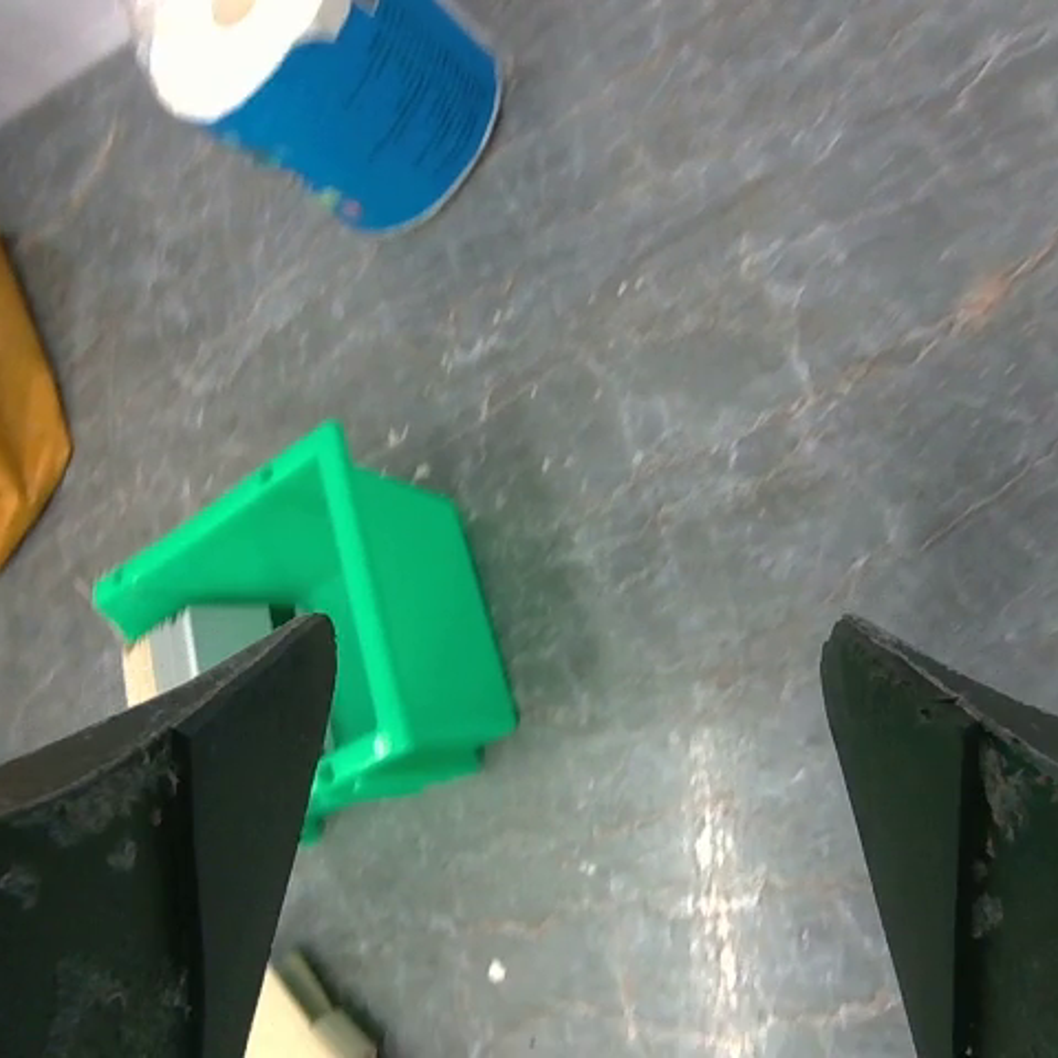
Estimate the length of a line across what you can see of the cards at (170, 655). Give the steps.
True size ~ 6.1 cm
Opposite edges: (125, 682), (254, 607)
Size in pixels = sqrt((254 - 125)**2 + (682 - 607)**2) = 149 px
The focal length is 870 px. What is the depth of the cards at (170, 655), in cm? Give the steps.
Distance = focal length * true size / size in pixels = 870 * 6.1 / 149 = 35.6 cm
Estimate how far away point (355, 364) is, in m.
0.414
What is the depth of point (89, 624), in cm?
48.0
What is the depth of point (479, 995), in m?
0.321
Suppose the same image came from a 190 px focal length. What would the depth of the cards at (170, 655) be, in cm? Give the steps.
Distance = focal length * true size / size in pixels = 190 * 6.1 / 149 = 7.8 cm
